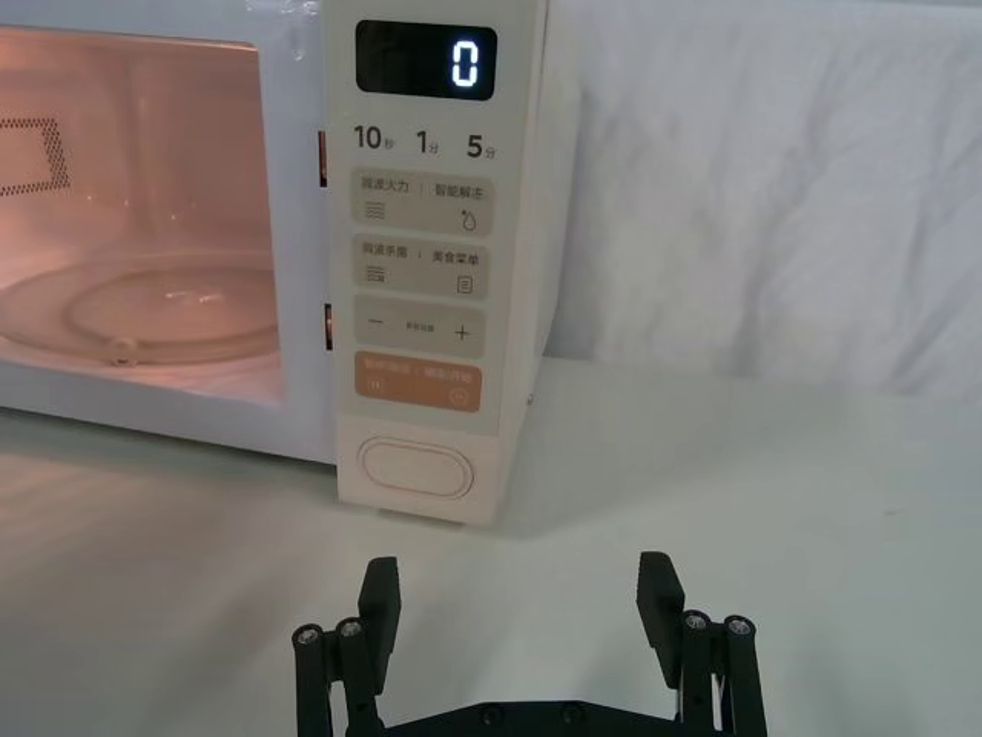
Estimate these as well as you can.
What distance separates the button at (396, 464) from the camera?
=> 11.5 inches
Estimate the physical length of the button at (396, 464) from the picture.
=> 2.2 inches
